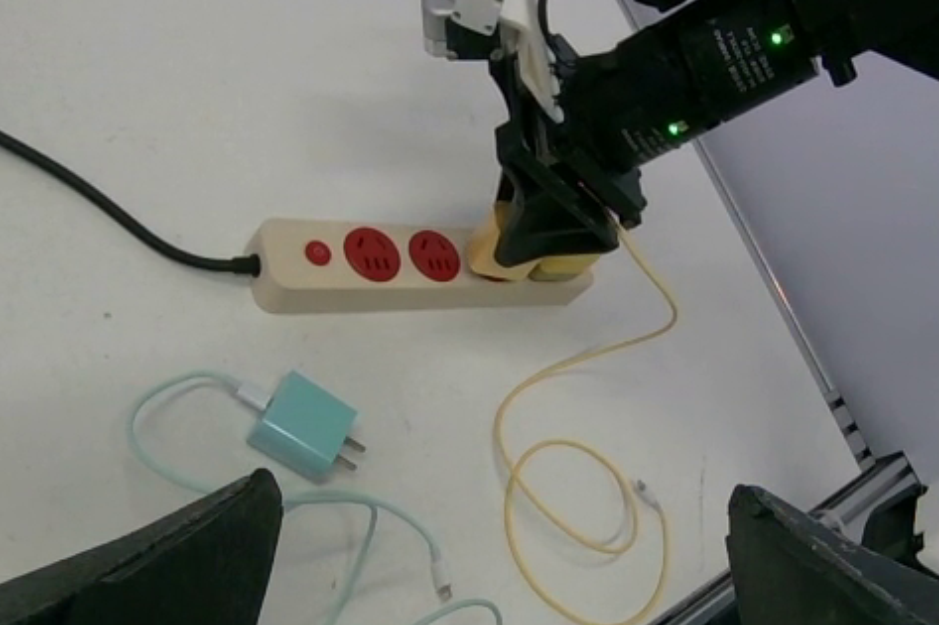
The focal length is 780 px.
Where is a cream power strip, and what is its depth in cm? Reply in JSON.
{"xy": [322, 266], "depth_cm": 44.5}
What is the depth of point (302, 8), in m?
0.55
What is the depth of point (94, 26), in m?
0.45
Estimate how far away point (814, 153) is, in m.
0.80
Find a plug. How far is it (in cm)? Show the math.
Pixel: (304, 425)
Edge pixels: (241, 389), (341, 449)
Span in the image = sqrt((341 - 241)^2 + (449 - 389)^2) = 117 px
True span: about 6.4 cm
Depth = focal length * true span / span in the image = 780 * 6.4 / 117 = 42.7 cm
